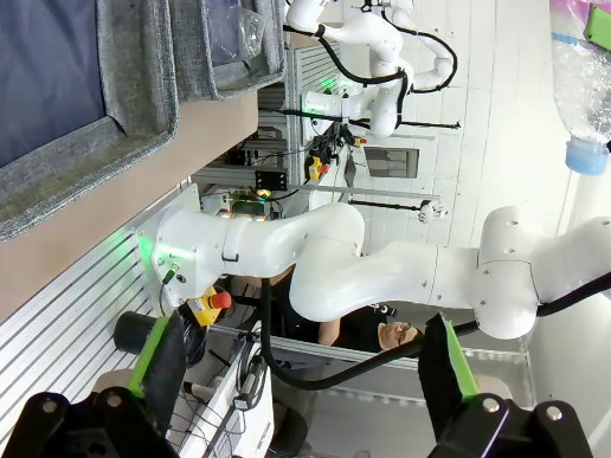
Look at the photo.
Work out how far the spot at pixel (486, 7) is from the camera's viewpoint. I need it in mm. A rough figure will do.
Answer: 2723 millimetres.
what depth is the spot at pixel (482, 97) at
I need it in mm. A rough figure will do.
Answer: 3035 millimetres.
Say the depth of the spot at pixel (180, 296). I need it in mm. A rough figure will do.
Answer: 879 millimetres.
So which is further, the spot at pixel (600, 63) or the spot at pixel (117, 314)?
Answer: The spot at pixel (117, 314).
